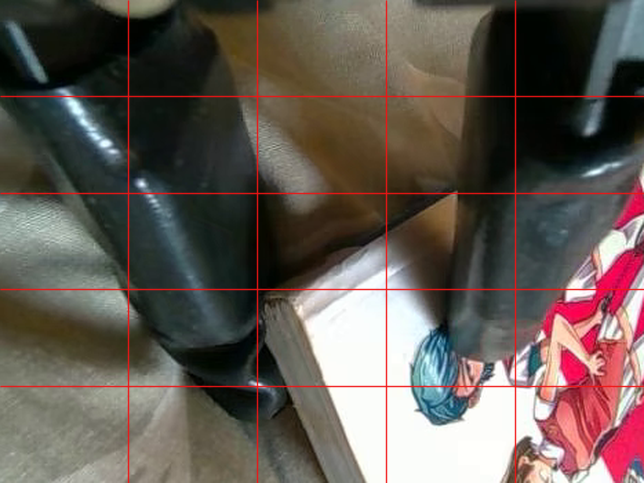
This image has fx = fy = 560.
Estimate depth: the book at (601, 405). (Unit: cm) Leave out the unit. 13
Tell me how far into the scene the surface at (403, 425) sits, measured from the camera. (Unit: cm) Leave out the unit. 9
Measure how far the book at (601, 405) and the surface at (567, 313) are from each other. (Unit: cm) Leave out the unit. 3
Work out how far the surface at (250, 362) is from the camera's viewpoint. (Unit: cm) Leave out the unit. 8
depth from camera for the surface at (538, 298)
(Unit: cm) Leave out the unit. 7
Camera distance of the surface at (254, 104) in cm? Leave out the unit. 9
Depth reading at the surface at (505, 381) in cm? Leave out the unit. 11
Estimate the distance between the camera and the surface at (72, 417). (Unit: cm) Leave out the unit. 7
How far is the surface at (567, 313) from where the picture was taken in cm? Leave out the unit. 12
